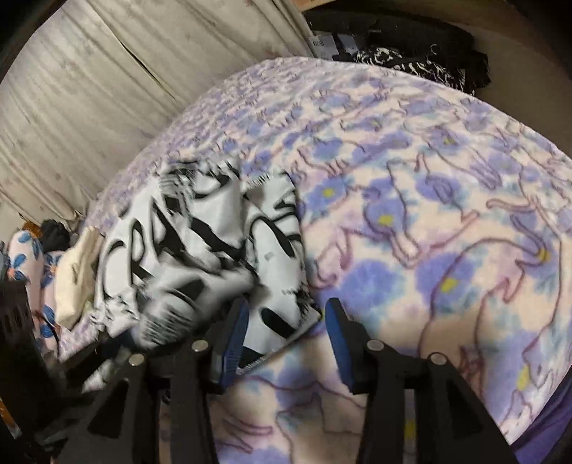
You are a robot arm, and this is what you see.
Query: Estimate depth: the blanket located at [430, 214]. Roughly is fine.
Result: 16 centimeters
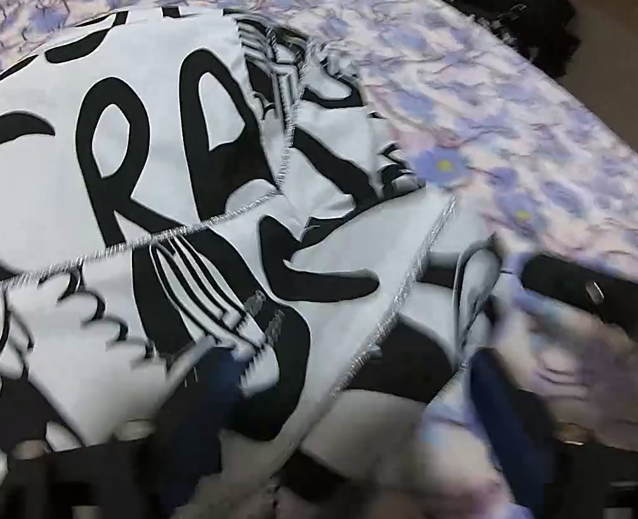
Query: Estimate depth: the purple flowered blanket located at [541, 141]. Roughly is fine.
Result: 34 centimeters
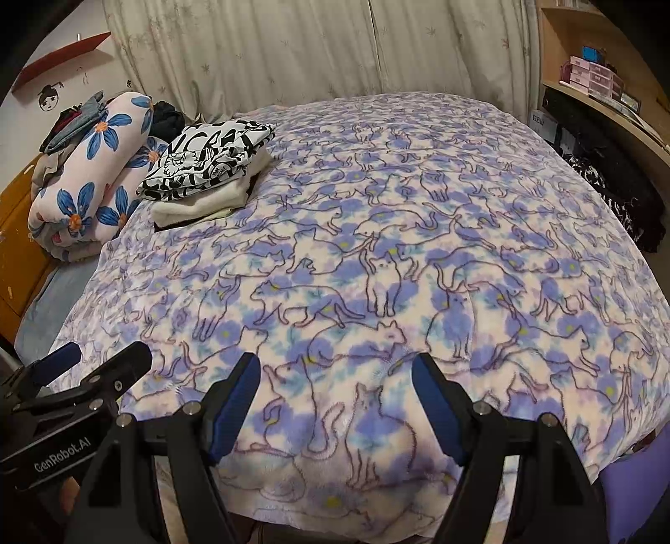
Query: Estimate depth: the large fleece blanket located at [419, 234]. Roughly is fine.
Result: 38 centimeters
